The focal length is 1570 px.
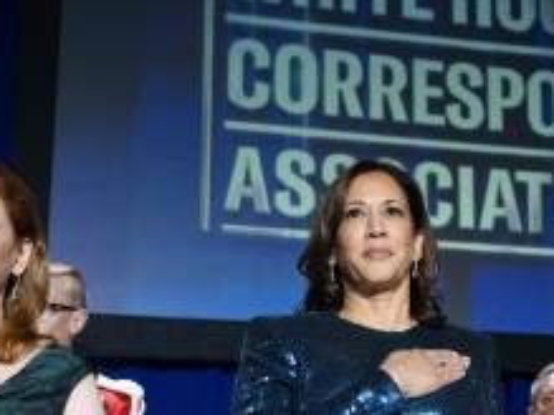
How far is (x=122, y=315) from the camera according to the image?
5.12m

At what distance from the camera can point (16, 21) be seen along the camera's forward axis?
5365 millimetres

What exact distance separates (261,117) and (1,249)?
130 inches

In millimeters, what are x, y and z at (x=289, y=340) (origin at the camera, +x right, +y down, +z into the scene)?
(17, 182, 2154)

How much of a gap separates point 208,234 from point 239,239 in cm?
10

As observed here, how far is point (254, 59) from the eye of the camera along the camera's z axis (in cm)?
539

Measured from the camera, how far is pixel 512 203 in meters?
5.46

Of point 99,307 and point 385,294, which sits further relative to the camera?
point 99,307

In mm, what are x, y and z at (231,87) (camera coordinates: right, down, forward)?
(-151, -402, 5355)

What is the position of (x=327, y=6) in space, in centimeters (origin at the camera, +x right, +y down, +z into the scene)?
(18, -69, 552)

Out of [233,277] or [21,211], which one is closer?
[21,211]

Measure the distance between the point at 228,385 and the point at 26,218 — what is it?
3.36 m

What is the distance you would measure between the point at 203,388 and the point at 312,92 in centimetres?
108

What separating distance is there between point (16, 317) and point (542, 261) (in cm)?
357

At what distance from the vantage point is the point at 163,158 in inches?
207

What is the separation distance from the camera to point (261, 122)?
17.5 ft

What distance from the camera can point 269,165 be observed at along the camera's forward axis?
17.4ft

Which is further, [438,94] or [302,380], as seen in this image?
[438,94]

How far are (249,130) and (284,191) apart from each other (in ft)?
0.77

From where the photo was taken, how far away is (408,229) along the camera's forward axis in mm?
2216

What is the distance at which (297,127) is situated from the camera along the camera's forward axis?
534 centimetres
